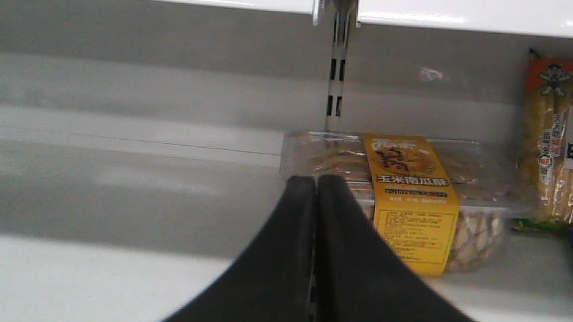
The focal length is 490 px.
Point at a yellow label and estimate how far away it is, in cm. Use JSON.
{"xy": [416, 211], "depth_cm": 43.0}
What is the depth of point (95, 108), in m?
0.68
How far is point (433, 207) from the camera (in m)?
0.43
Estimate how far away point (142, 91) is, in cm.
66.3
